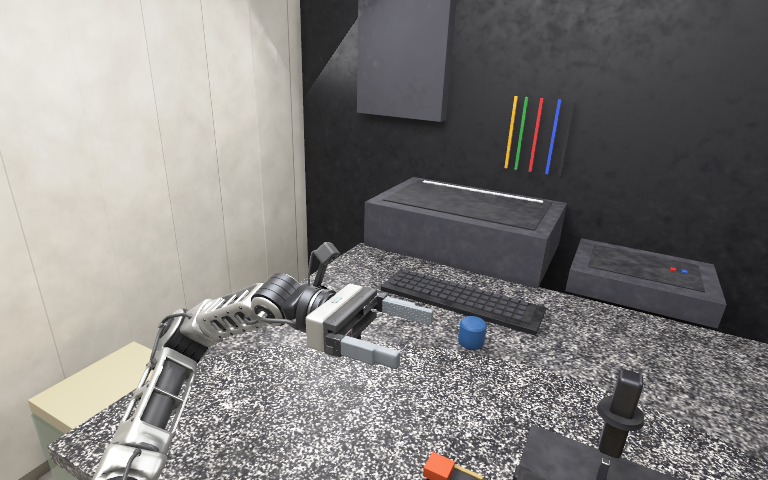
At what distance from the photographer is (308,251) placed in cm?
318.9

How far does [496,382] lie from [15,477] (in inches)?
73.05

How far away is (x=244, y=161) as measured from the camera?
97.58 inches

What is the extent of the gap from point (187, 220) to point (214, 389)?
1187 mm

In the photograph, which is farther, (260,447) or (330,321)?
(260,447)

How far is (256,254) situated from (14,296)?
1.234 metres

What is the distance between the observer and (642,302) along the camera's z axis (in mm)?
1737

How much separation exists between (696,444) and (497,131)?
158.7 centimetres

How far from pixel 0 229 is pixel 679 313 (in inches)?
94.24

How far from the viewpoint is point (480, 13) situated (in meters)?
2.174

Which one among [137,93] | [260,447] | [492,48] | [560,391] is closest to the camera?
[260,447]

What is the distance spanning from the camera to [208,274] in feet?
7.944

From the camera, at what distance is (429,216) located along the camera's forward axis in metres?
1.999

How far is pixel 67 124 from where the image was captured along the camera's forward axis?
166.1cm

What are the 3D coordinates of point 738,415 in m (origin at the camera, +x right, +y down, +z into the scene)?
(0.960, 0.475, 1.248)

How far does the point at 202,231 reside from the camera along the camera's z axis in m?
2.323

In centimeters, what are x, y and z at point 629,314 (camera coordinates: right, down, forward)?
(91.3, 27.7, 171.5)

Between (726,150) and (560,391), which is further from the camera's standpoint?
(726,150)

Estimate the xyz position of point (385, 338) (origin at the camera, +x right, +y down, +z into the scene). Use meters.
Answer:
(0.005, 0.324, 1.517)

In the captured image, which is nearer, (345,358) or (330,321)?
(330,321)

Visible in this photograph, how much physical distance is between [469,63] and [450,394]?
5.417 feet

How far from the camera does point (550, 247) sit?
6.456 ft

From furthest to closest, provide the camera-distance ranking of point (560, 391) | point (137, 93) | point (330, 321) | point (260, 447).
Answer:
1. point (137, 93)
2. point (560, 391)
3. point (260, 447)
4. point (330, 321)
